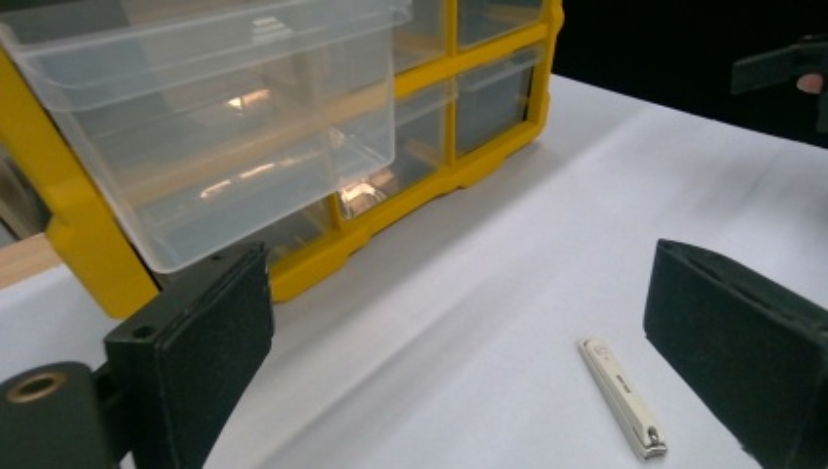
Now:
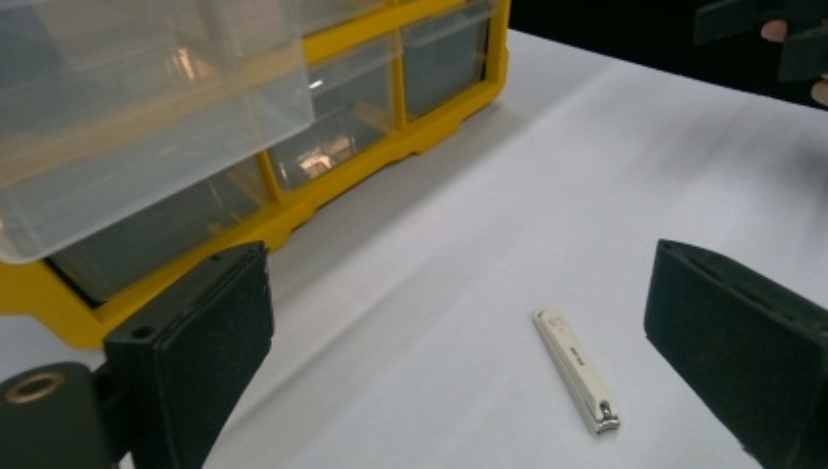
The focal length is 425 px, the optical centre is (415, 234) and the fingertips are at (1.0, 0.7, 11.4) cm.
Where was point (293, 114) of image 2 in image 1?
[377, 152]
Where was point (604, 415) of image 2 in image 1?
[652, 440]
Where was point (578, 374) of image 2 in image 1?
[625, 401]
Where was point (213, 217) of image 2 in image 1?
[280, 240]
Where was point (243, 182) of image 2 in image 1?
[307, 210]
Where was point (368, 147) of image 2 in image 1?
[419, 180]
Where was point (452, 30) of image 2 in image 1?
[500, 76]
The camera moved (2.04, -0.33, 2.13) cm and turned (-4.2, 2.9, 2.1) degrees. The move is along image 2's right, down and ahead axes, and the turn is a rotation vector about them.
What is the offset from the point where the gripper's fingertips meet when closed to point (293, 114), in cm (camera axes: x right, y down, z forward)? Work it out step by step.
In image 1: (377, 152)
Lens distortion: small
Without the rotation = (377, 152) rotated by (4.2, -2.9, -2.1) degrees = (351, 120)
Parallax in x = 351 - 293 = 58 px
Pixels from centre = 351 - 415 = -64 px
Depth = (focal length * move right - pixels from centre * move ahead) / parallax = (425 * 2.04 - (-64) * 2.13) / 58 = (867 - (-136.32)) / 58 = 1003.32 / 58 = 17.3 cm
Right of the camera = (x - centre x) * depth / focal length = (293 - 415) * 17.3 / 425 = -5.0 cm
Down from the camera = (y - centre y) * depth / focal length = (114 - 234) * 17.3 / 425 = -4.9 cm
From the fingertips = (right, down, depth) - fingertips = (-5.0, -4.9, 17.3) - (1.0, 0.7, 11.4) = (-6.0, -5.6, 5.9) cm
Between the fingers? no
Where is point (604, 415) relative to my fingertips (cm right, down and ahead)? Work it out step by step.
In image 1: (652, 440)
Lens distortion: small
Without the rotation = (652, 440) rotated by (4.2, -2.9, -2.1) degrees = (624, 390)
Parallax in y = 390 - 415 = -25 px
Pixels from centre = 390 - 234 = 156 px
Depth = (focal length * move down - pixels from centre * move ahead) / parallax = (425 * (-0.33) - 156 * 2.13) / (-25) = (-140.25 - 332.28) / (-25) = -472.53 / (-25) = 18.9 cm
Right of the camera = (x - centre x) * depth / focal length = (604 - 415) * 18.9 / 425 = 8.4 cm
Down from the camera = (y - centre y) * depth / focal length = (415 - 234) * 18.9 / 425 = 8.0 cm
From the fingertips = (right, down, depth) - fingertips = (8.4, 8.0, 18.9) - (1.0, 0.7, 11.4) = (7.4, 7.3, 7.5) cm
Between the fingers? no
